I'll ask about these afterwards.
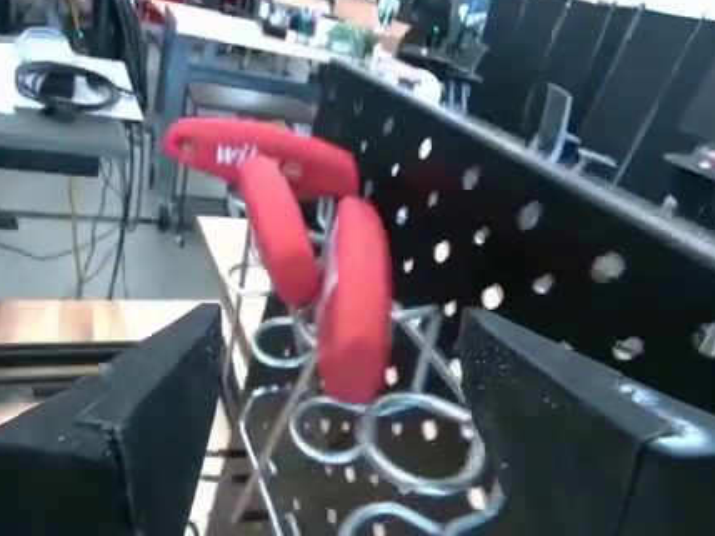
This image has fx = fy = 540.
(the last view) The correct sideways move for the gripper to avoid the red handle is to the right.
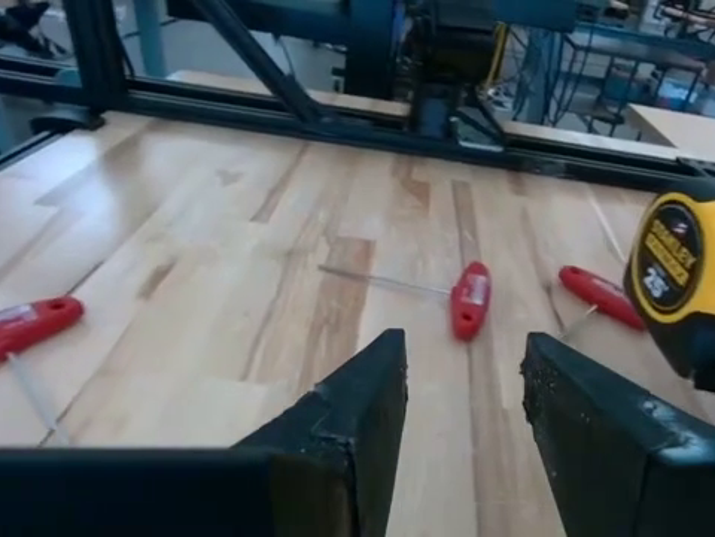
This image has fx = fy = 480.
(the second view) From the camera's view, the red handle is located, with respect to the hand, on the left.
